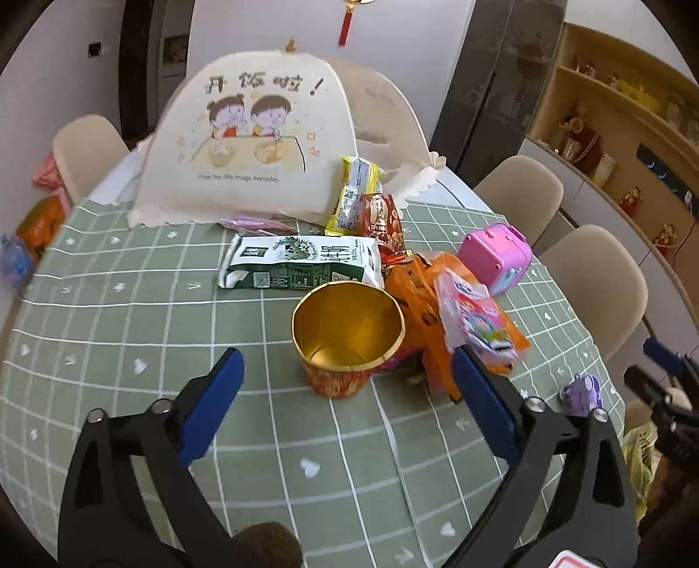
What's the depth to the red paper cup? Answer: 225mm
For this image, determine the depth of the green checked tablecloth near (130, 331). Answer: 199mm
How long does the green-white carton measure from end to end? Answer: 167mm
